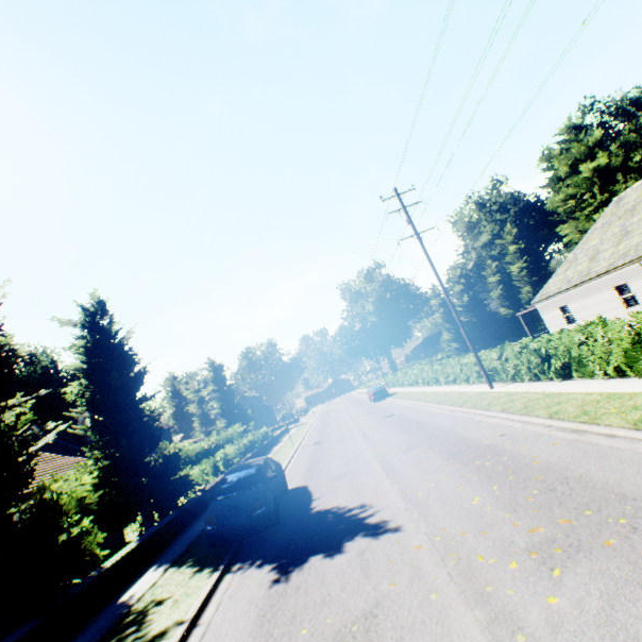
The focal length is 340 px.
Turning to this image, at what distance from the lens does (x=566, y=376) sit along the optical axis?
42.0 feet

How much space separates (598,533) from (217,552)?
8455 mm

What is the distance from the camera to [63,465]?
47.3 feet

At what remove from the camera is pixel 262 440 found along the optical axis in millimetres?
32350

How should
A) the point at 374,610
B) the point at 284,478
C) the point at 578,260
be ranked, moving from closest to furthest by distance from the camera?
the point at 374,610 → the point at 284,478 → the point at 578,260

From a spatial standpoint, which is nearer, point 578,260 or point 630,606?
point 630,606

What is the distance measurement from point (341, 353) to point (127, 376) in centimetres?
6302

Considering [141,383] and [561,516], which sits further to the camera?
[141,383]

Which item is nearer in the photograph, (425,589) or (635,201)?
(425,589)

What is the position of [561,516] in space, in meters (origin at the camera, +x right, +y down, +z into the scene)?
(3.53, 2.86, 5.02)

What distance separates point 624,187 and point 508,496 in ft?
176

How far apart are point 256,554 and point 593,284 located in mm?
24037

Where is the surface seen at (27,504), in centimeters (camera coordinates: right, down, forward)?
(-757, 473, 871)

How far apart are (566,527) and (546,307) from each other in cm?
2577

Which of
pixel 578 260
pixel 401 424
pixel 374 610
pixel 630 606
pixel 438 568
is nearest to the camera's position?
pixel 630 606

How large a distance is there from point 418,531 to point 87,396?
13.8 meters

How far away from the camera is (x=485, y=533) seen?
5324 millimetres

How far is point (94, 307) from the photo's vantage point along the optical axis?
15.5 m

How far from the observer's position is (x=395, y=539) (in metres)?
6.20

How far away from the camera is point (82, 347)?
14.0m

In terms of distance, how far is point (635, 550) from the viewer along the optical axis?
3896 millimetres

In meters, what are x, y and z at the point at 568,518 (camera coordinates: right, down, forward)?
(3.54, 2.83, 4.91)

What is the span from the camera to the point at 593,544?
422 centimetres
